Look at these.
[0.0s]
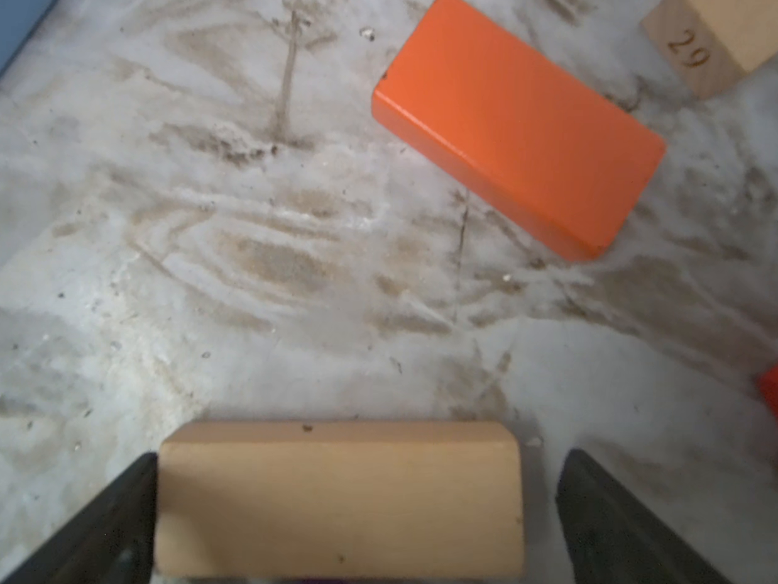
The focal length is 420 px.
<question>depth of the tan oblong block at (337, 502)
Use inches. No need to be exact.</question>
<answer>3 in.</answer>
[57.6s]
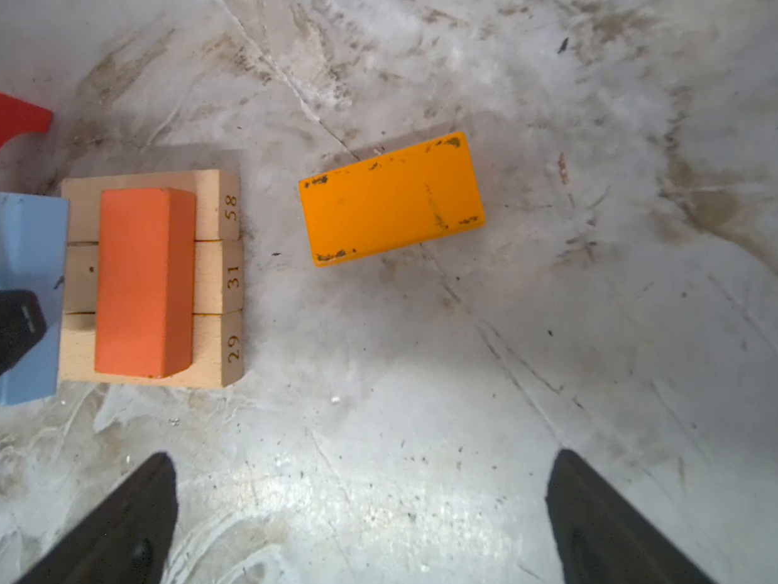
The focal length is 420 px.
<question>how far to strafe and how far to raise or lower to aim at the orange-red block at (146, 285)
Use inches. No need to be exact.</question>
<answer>3 in left, 0 in up.</answer>
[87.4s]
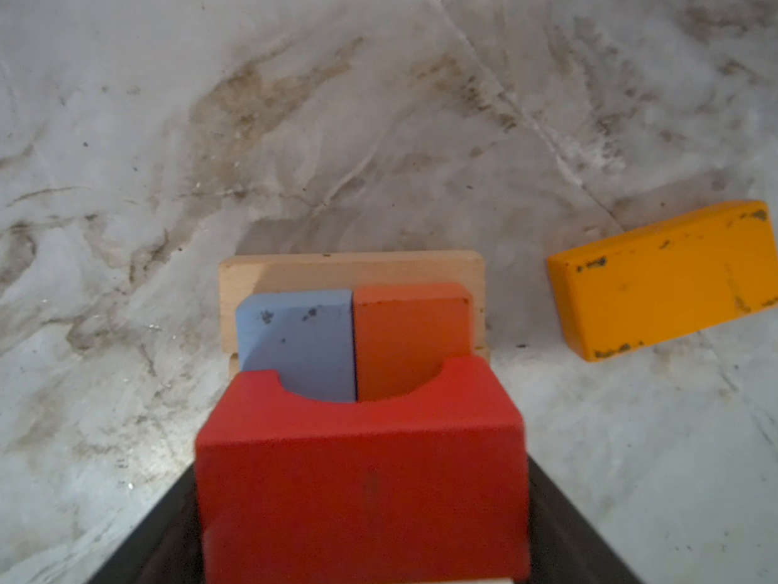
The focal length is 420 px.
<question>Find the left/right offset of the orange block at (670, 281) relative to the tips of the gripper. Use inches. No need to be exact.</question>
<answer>3 in right.</answer>
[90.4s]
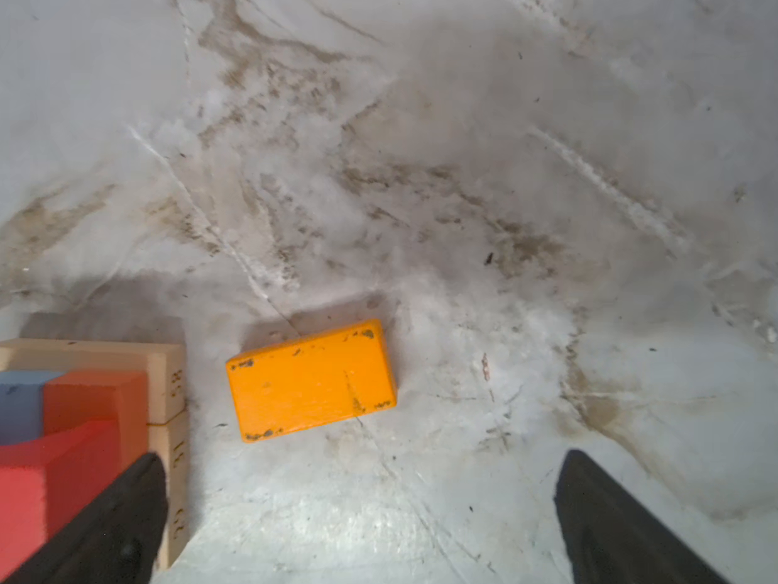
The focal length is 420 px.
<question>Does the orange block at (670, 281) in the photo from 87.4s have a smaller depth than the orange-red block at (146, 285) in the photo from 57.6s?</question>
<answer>Yes.</answer>
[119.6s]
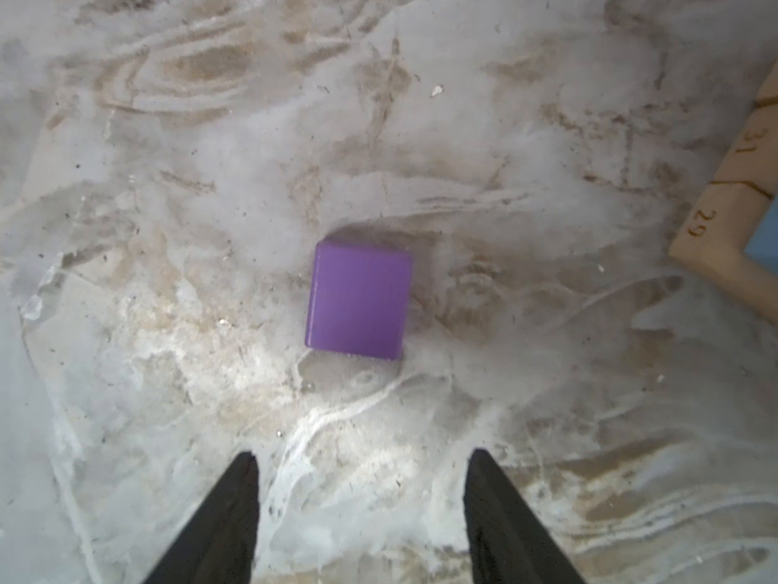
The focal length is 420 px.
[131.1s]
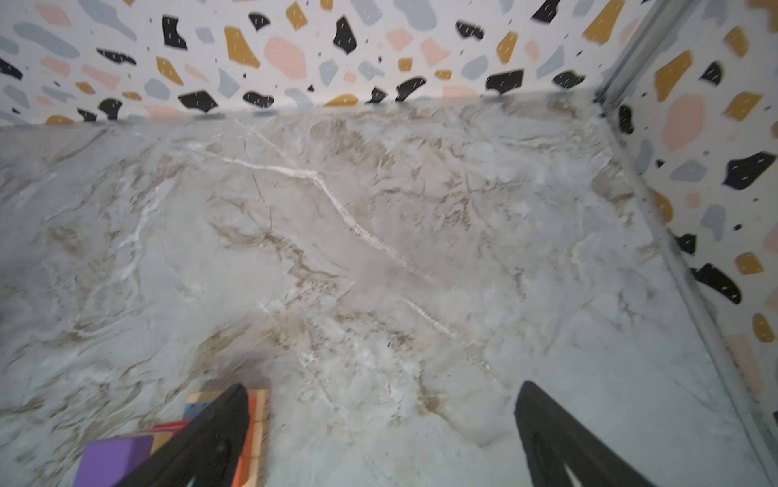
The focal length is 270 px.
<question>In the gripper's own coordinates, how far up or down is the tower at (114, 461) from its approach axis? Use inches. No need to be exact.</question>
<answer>3 in down.</answer>
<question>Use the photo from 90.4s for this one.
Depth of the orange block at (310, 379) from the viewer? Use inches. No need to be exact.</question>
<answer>6 in.</answer>
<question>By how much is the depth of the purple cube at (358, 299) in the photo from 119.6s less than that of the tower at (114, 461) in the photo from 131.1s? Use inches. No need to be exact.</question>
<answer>1 in.</answer>
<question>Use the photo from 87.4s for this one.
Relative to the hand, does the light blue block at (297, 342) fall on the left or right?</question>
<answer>Left.</answer>
